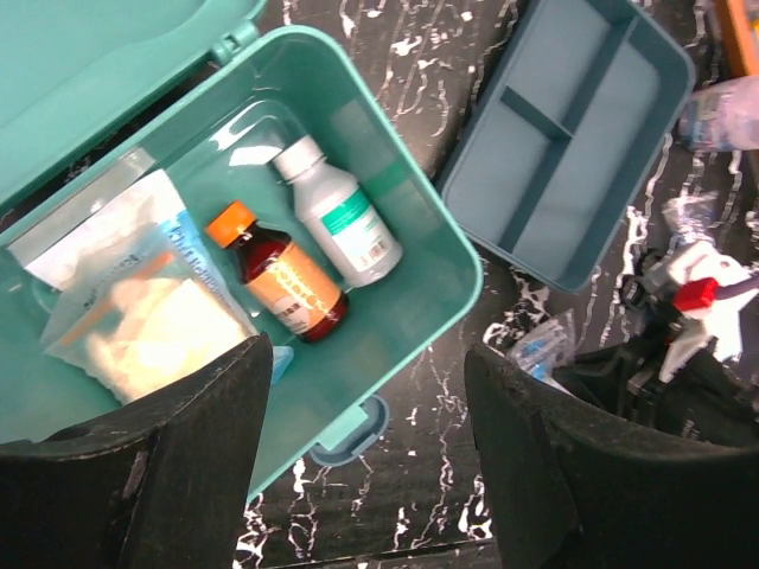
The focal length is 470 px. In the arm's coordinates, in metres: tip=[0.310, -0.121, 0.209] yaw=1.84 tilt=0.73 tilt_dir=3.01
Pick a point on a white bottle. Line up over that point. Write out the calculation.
White bottle: pixel (346, 225)
Going straight down, the gripper lands at: (291, 271)
Gap right in the picture ≈ 0.035 m
Gap up in the picture ≈ 0.027 m
Picture right, in the arm's axes = (cos(yaw), sin(yaw)) = (cos(1.84), sin(1.84)) = (-0.266, 0.964)
Picture up, in the arm's axes = (-sin(yaw), cos(yaw)) = (-0.964, -0.266)
Move = gap right × picture right + gap up × picture up = 0.035 × (-0.266, 0.964) + 0.027 × (-0.964, -0.266) = (-0.035, 0.027) m
Goal = tip + move = (0.310, -0.121) + (-0.035, 0.027) = (0.275, -0.094) m
Length of the move = √((-0.035)² + 0.027²) = 0.044 m
Lined up before the move (within 0.02 m)? 0.044 ≥ 0.02, so no
